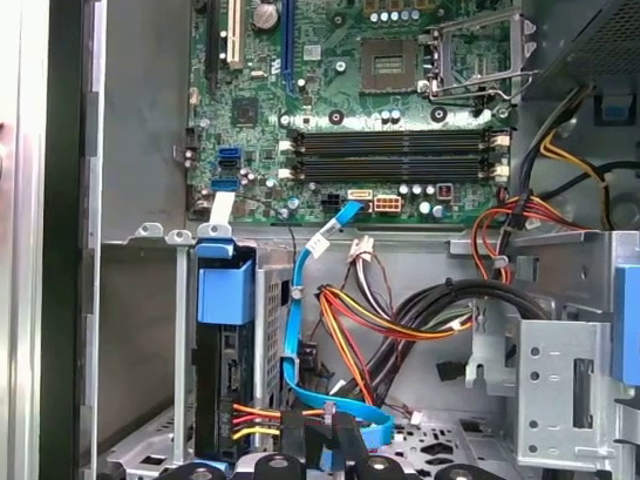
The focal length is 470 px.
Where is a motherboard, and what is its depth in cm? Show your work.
Position in the image: (359, 82)
Edges: (189, 95), (515, 95)
Span in the image = 515 - 189 = 326 px
True span ≈ 24.3 cm
Depth = focal length · true span / span in the image = 470 · 24.3 / 326 = 35.0 cm
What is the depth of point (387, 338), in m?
0.30
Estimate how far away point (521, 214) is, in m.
0.29
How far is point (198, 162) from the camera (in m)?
0.37
